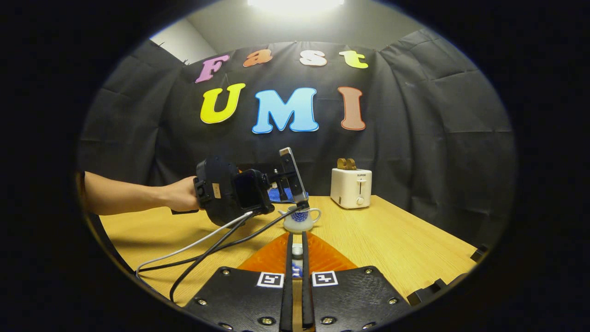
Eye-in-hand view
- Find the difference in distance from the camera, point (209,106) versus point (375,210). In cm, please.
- About 26.9 cm further away.
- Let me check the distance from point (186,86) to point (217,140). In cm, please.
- Best guess: 64.9 cm.
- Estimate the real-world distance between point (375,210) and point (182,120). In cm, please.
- Around 124.7 cm, point to point.
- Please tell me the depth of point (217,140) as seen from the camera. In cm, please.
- The camera is 77.3 cm from point (217,140).
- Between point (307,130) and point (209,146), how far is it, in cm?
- Roughly 59.1 cm in a straight line.
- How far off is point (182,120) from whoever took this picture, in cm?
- About 73.6 cm from the camera.
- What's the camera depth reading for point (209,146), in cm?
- The depth is 78.0 cm.
